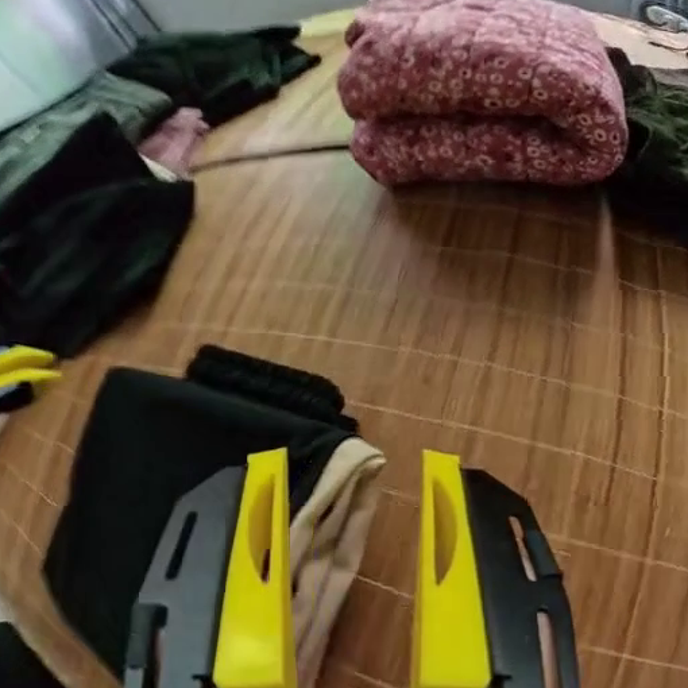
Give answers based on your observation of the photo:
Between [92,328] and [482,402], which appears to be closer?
[482,402]

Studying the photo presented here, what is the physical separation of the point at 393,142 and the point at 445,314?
19.2 cm

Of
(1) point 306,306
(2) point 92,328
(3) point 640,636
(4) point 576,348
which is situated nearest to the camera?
(3) point 640,636

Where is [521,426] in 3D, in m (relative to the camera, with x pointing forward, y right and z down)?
(0.246, 0.126, 0.053)

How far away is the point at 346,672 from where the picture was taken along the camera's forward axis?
0.604 ft

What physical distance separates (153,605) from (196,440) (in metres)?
0.218

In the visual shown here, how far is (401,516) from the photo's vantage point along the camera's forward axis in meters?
0.236

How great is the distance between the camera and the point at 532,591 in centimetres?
6.0

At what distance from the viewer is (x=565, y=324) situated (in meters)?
0.278

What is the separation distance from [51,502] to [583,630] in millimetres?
561

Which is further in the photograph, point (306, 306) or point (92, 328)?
point (92, 328)

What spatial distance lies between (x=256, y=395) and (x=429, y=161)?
0.926 ft

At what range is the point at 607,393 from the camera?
0.239 m

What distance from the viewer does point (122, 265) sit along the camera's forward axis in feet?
1.518

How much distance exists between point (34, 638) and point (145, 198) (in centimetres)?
58.4

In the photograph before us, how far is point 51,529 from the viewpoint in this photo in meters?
0.335

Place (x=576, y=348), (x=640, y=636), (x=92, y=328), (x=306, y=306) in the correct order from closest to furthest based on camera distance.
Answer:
(x=640, y=636)
(x=576, y=348)
(x=306, y=306)
(x=92, y=328)

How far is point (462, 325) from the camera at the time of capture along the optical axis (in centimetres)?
30.3

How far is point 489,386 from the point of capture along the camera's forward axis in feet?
0.882

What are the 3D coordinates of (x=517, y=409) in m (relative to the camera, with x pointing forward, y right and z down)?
(0.253, 0.125, 0.041)

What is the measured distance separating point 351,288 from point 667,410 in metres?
0.284

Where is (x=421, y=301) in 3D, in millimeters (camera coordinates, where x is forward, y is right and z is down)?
(327, 66, -38)

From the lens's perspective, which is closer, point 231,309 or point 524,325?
point 524,325
